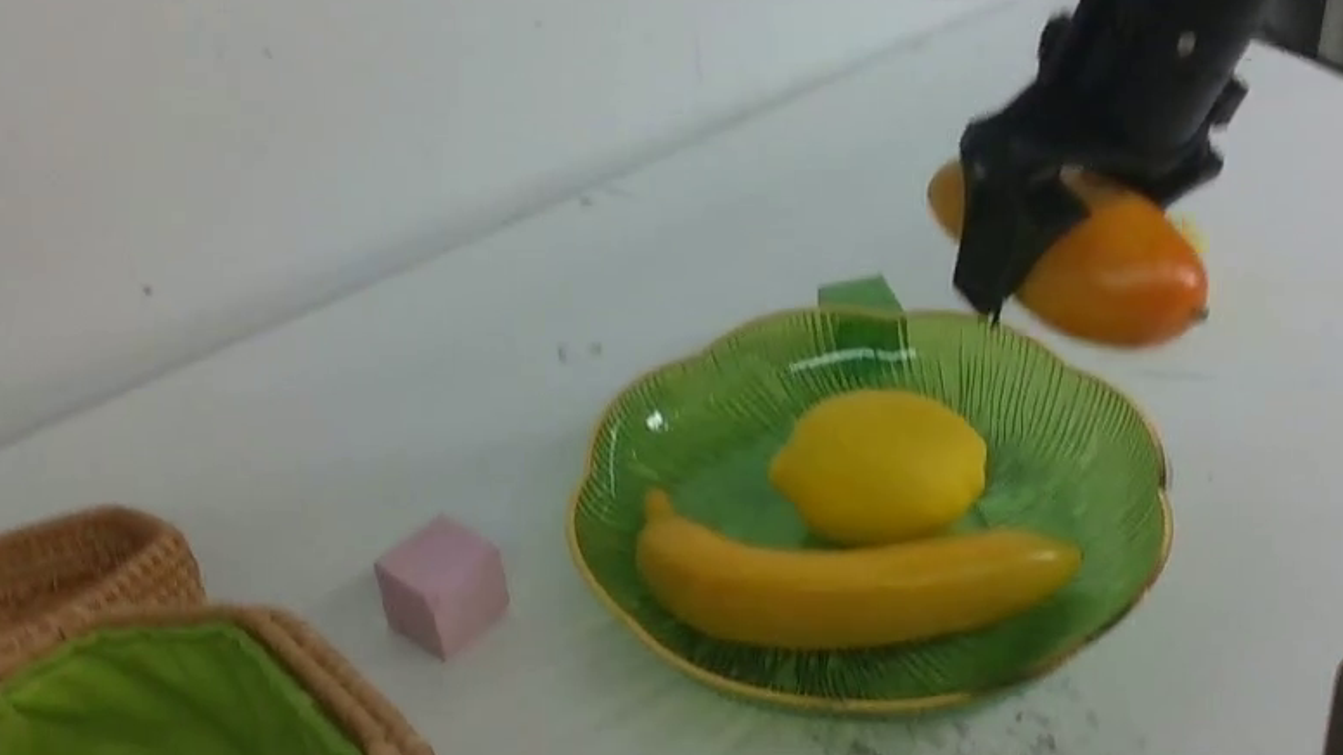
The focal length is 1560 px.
At the same range, which of the lemon at 880,459 or the plate at 694,425 would return more points to a depth camera? Answer: The plate
Which one would leave more free room on a small plate if set down on it, the lemon at 880,459 or the plate at 694,425? Answer: The lemon
